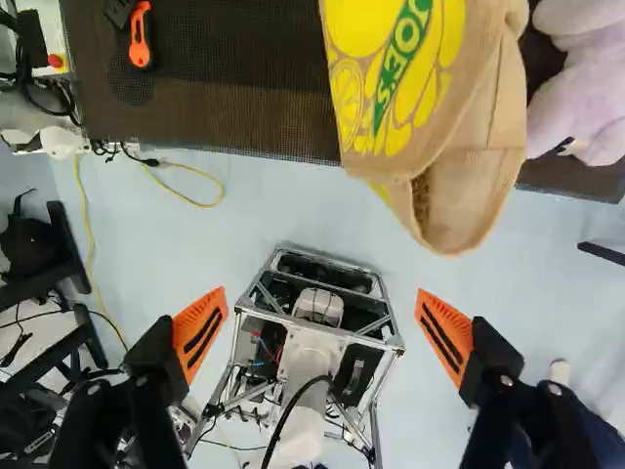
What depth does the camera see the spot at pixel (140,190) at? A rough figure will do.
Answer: 120 centimetres
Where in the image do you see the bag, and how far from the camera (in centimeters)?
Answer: (430,117), 19 centimetres
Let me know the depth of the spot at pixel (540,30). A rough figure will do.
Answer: 31 centimetres
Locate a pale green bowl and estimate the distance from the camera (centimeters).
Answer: Pale green bowl not visible
